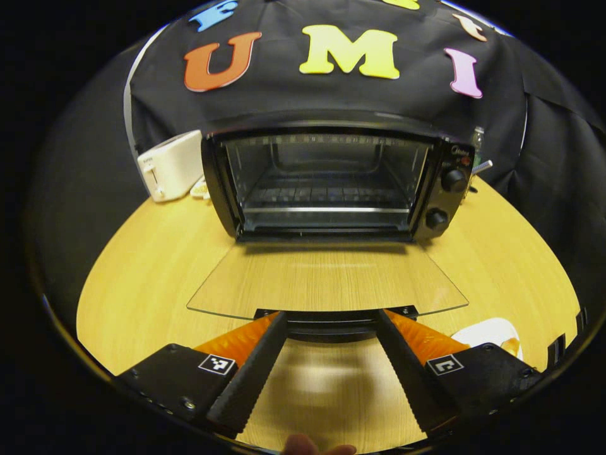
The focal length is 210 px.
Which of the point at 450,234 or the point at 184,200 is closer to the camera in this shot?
the point at 450,234

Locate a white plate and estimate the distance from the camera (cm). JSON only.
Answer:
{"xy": [487, 330], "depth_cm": 12.9}

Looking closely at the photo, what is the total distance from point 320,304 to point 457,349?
0.535 feet

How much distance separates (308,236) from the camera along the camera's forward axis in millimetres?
271

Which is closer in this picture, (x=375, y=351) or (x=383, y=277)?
(x=375, y=351)

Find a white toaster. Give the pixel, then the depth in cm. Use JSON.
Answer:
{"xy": [171, 165], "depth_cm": 37.8}

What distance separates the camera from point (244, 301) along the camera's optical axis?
22.3cm

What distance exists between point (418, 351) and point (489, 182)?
0.95m

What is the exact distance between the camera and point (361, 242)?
0.852 ft

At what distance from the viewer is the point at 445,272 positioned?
0.725ft

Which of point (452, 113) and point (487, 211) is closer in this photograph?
point (487, 211)

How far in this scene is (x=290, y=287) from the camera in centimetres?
23.7

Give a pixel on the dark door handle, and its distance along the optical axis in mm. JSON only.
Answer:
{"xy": [332, 329], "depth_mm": 152}

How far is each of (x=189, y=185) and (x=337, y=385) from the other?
1.782 ft

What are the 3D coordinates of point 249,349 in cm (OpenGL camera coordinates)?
(-3.4, -7.6, -9.1)

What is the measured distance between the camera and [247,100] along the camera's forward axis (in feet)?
1.63

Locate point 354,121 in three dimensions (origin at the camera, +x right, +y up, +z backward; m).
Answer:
(0.048, 0.125, -0.177)

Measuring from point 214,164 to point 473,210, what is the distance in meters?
0.48

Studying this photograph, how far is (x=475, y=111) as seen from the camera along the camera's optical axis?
40.3 centimetres

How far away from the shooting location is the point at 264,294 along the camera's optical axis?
0.23m

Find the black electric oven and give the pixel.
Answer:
(326, 184)
